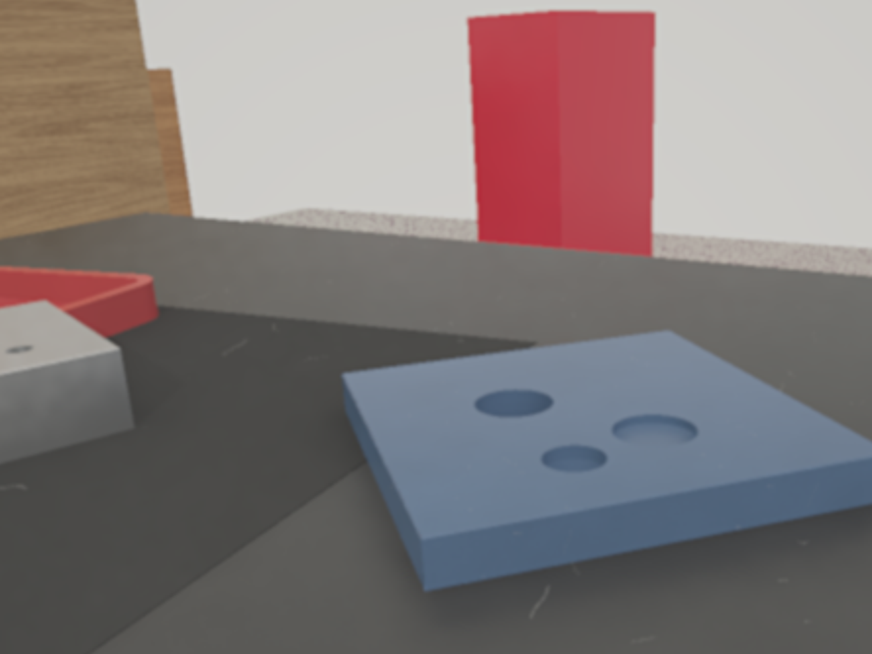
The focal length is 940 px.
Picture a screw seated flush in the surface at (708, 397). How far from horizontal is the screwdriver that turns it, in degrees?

90

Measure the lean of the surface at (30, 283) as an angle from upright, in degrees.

0

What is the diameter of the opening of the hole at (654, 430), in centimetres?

3

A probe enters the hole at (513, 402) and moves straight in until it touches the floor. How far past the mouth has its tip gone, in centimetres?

1

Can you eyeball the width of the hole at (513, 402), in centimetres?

3

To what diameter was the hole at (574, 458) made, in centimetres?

2

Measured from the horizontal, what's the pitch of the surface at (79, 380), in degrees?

90

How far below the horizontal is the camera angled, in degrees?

16

